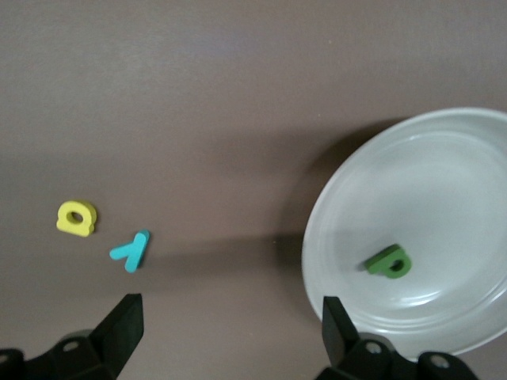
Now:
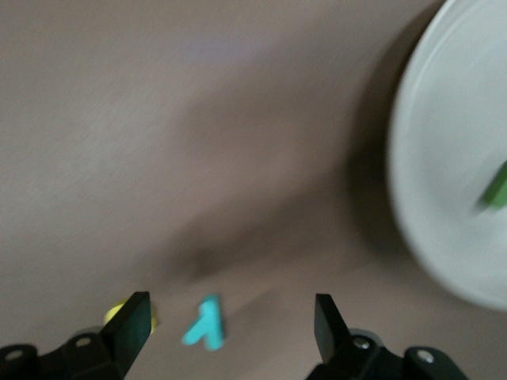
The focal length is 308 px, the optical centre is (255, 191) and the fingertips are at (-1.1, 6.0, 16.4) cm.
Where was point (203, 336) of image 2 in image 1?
[125, 257]
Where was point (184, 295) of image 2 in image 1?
[127, 220]
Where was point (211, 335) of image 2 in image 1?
[131, 259]
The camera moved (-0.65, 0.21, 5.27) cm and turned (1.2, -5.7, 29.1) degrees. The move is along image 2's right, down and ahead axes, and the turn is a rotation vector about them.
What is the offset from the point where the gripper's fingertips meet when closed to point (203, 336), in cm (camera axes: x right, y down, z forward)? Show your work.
In image 1: (125, 257)
Lens distortion: small
Corrected for the turn = (125, 257) rotated by (-1.2, 5.7, -29.1) degrees = (206, 308)
Parallax in y = 308 - 336 = -28 px
Pixels from centre = 308 - 191 = 117 px
Depth = (focal length · move down - pixels from centre · move ahead) / parallax = (308 · 0.21 - 117 · 5.27) / (-28) = (64.68 - 616.59) / (-28) = -551.91 / (-28) = 19.7 cm
Right of the camera = (x - centre x) · depth / focal length = (203 - 255) · 19.7 / 308 = -3.3 cm
Down from the camera = (y - centre y) · depth / focal length = (336 - 191) · 19.7 / 308 = 9.3 cm
Offset = (right, down, depth) - fingertips = (-3.3, 9.3, 19.7) - (-1.1, 6.0, 16.4) = (-2.2, 3.3, 3.3) cm
Would closing now pinch that exact spot? no
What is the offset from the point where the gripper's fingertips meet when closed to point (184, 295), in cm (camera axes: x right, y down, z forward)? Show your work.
In image 1: (127, 220)
Lens distortion: small
Corrected for the turn = (127, 220) rotated by (-1.2, 5.7, -29.1) degrees = (191, 275)
Parallax in y = 275 - 295 = -20 px
Pixels from centre = 275 - 191 = 84 px
Depth = (focal length · move down - pixels from centre · move ahead) / parallax = (308 · 0.21 - 84 · 5.27) / (-20) = (64.68 - 442.68) / (-20) = -378 / (-20) = 18.9 cm
Right of the camera = (x - centre x) · depth / focal length = (184 - 255) · 18.9 / 308 = -4.4 cm
Down from the camera = (y - centre y) · depth / focal length = (295 - 191) · 18.9 / 308 = 6.4 cm
Offset = (right, down, depth) - fingertips = (-4.4, 6.4, 18.9) - (-1.1, 6.0, 16.4) = (-3.3, 0.4, 2.5) cm
Would closing now pinch that exact spot? no
